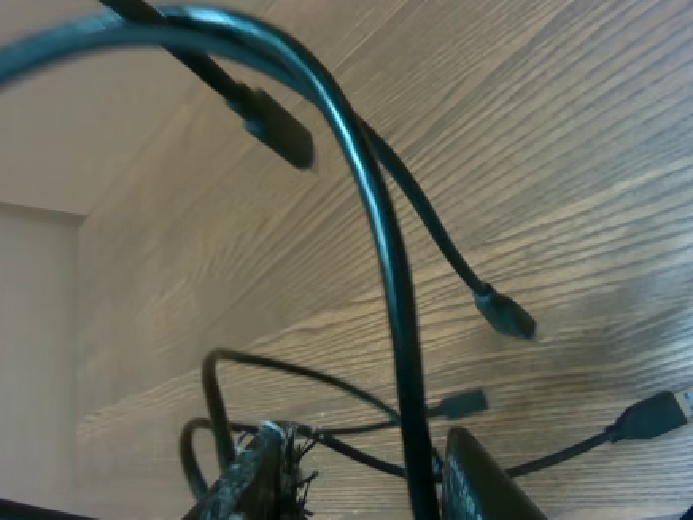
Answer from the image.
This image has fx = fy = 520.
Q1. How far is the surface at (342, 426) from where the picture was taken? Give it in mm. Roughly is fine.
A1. ~417 millimetres

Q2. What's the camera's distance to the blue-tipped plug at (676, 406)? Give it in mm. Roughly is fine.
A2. ~240 millimetres

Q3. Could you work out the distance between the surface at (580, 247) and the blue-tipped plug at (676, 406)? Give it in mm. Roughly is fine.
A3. ~94 millimetres

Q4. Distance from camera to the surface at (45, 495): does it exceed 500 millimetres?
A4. yes

